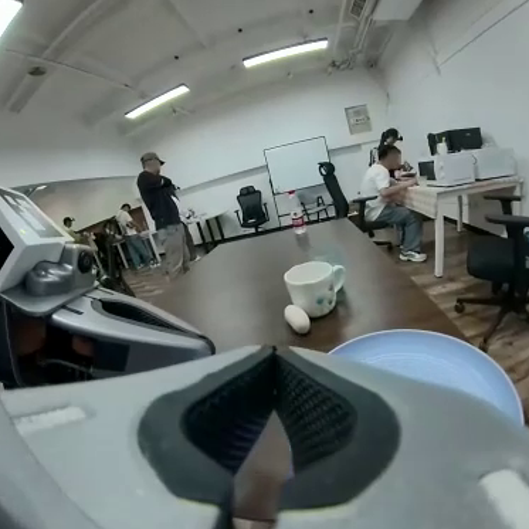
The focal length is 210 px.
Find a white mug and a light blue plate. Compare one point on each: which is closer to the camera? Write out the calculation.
White mug: pixel (312, 282), depth: about 38.5 cm
Light blue plate: pixel (426, 356), depth: about 23.6 cm
Comparison: 23.6 < 38.5
Closer: light blue plate
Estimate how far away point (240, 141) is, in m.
4.32
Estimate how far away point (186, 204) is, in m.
4.71
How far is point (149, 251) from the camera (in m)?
4.68
